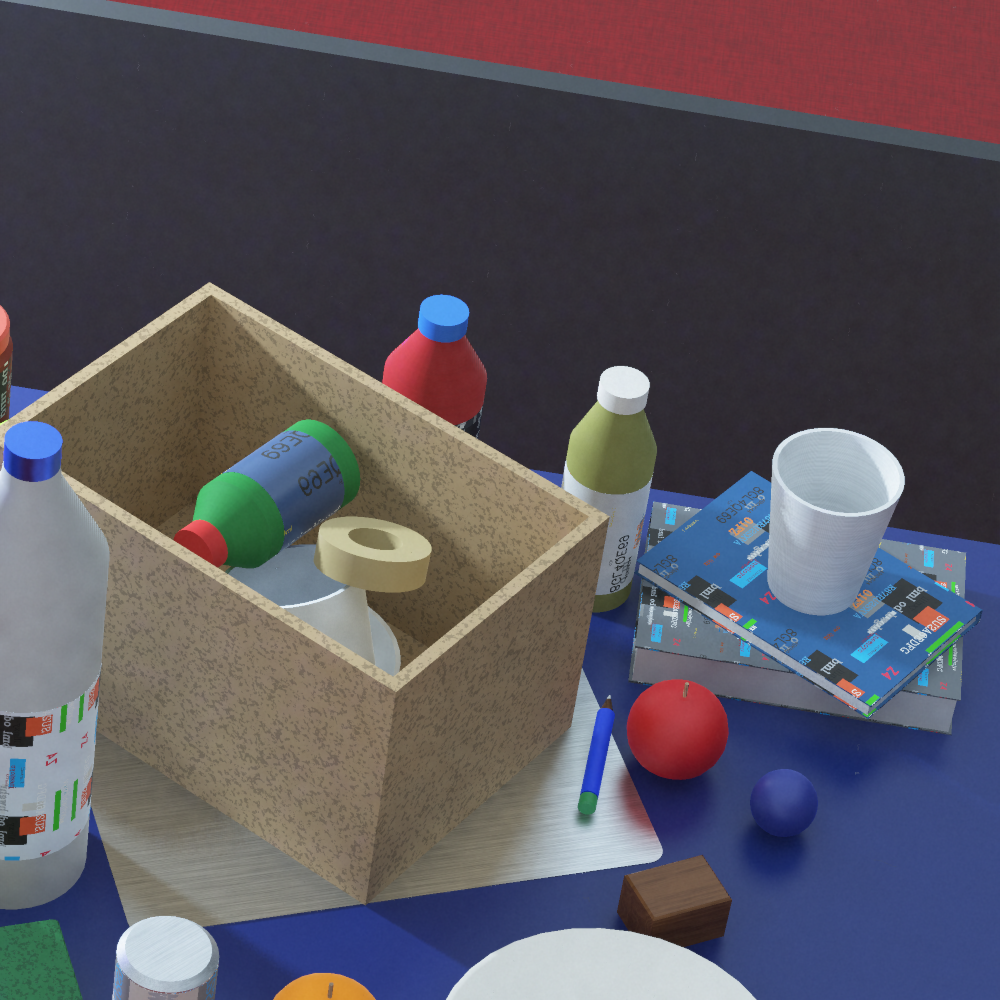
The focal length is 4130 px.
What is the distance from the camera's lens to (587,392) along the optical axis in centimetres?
295.3

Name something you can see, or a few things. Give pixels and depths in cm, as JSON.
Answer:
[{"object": "bottle", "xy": [272, 497], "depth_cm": 237.1}]

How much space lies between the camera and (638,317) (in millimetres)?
2904

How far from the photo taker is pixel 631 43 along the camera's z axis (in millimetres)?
4153

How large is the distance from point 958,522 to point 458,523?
66.1 centimetres

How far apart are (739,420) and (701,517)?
388 mm

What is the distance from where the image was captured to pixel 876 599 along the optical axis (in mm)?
2538

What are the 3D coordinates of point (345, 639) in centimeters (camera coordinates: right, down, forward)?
(-8.8, 8.0, 236.2)

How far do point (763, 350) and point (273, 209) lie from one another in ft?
1.18

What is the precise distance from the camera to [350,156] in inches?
111.80

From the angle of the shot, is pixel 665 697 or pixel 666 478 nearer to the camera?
pixel 665 697

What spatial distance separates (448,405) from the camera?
98.97 inches

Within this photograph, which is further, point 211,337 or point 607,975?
point 211,337

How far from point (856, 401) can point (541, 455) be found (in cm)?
23.5

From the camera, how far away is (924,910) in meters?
2.40

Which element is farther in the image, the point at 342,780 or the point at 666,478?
the point at 666,478

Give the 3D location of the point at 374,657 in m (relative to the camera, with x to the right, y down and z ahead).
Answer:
(-0.073, 0.092, 2.402)

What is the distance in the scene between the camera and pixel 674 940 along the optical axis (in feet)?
7.70
